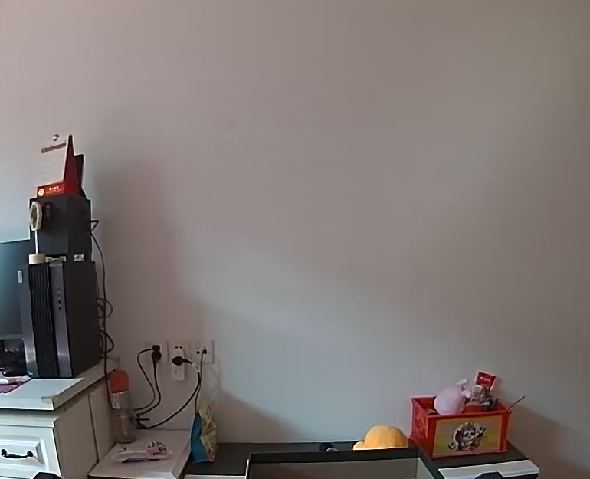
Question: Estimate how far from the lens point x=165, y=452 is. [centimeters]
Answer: 132.5 cm.

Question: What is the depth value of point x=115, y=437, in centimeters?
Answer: 142.4 cm.

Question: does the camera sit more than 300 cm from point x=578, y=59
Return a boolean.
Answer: False

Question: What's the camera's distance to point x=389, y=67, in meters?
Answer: 1.715 m.

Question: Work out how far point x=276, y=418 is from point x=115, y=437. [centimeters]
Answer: 58.1 cm.

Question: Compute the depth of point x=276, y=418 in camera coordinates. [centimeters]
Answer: 159.0 cm.

